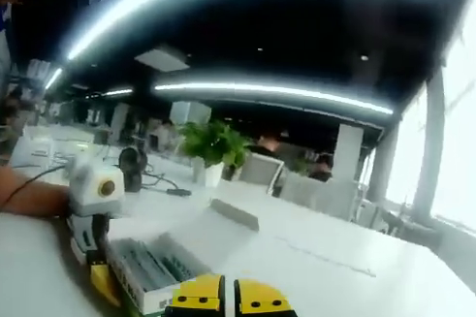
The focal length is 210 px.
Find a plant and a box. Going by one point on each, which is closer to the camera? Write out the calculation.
Plant: at (214, 142), depth ≈ 87.6 cm
Box: at (193, 249), depth ≈ 20.7 cm
Depths: 20.7 < 87.6
Answer: box
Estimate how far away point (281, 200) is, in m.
1.121
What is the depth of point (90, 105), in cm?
388.9
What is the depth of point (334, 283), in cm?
33.0
